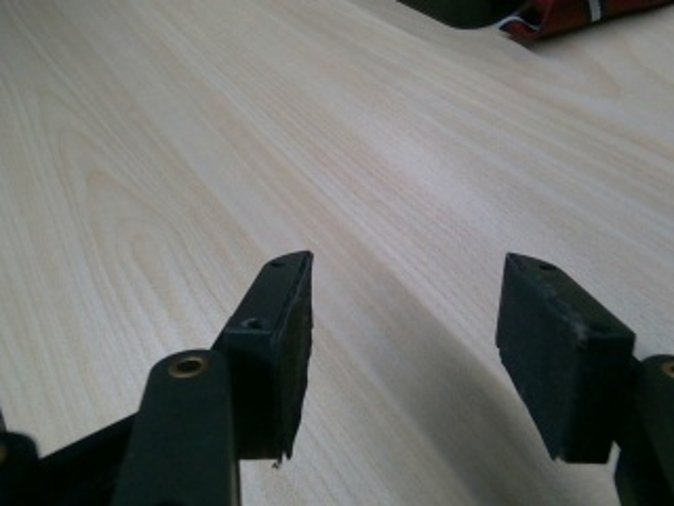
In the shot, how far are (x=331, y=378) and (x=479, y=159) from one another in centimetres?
9.2

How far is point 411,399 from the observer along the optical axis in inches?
5.20

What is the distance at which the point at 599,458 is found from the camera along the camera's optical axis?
0.226 ft

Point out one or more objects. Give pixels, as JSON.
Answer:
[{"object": "red patterned tie", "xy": [590, 11]}]

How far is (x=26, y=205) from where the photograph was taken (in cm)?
22.0

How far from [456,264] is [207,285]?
3.52 inches

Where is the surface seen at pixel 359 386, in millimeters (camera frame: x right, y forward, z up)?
(7, 138, -40)

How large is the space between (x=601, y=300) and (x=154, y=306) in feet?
0.495

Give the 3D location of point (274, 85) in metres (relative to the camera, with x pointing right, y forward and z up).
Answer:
(-0.028, 0.210, 0.076)

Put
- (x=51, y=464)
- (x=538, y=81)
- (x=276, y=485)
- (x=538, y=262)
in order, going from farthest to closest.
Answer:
1. (x=538, y=81)
2. (x=276, y=485)
3. (x=538, y=262)
4. (x=51, y=464)

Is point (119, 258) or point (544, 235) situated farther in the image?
point (119, 258)

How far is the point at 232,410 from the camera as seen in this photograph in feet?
0.209

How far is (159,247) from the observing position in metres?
0.185

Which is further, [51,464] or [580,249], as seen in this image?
[580,249]

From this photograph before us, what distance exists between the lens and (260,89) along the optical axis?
0.692 ft

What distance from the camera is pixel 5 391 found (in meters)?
0.175

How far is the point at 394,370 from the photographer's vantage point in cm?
13.7

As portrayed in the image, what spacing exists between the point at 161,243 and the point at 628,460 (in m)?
0.169
